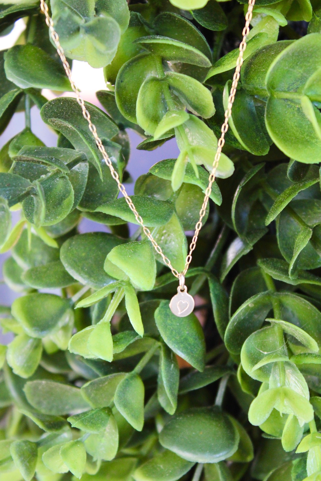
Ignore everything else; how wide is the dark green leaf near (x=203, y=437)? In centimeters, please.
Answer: 1.6 cm.
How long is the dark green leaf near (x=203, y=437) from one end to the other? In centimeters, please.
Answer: 2.3 cm.
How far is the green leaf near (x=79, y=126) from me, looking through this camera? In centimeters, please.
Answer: 19.5 cm.
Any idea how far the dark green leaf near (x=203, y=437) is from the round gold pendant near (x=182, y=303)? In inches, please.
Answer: 1.5 in.
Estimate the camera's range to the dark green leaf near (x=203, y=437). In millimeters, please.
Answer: 192 mm.
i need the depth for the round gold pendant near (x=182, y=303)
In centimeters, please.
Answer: 19.1 cm.
